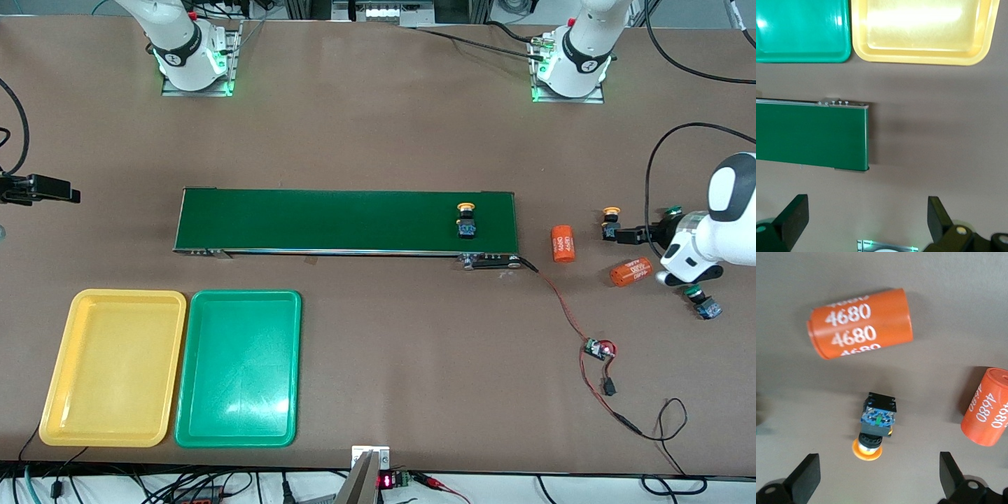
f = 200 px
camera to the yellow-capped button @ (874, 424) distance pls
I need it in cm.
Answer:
22.7 cm
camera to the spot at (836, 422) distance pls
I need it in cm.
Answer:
26.4 cm
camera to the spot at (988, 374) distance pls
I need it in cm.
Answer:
20.8 cm
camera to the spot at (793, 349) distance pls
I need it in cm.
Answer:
21.3 cm
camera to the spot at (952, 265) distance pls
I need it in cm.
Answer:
17.3 cm
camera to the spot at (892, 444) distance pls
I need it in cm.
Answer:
28.5 cm
